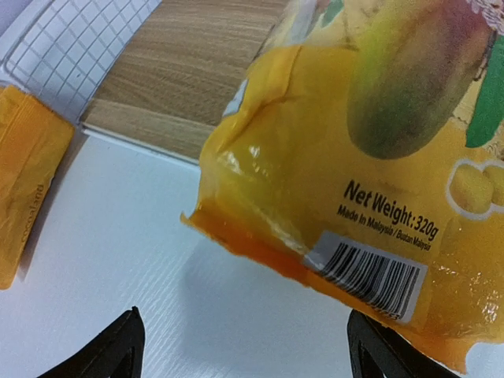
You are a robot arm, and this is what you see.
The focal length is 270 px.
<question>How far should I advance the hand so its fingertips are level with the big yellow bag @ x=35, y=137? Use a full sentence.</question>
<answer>The forward distance from the fingertips along the gripper's axis to the big yellow bag @ x=35, y=137 is 6.7 centimeters.</answer>
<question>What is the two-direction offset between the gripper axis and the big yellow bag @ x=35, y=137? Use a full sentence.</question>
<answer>The alignment correction needed for the big yellow bag @ x=35, y=137 in the gripper frame is 12.4 centimeters to the left and 6.0 centimeters up.</answer>
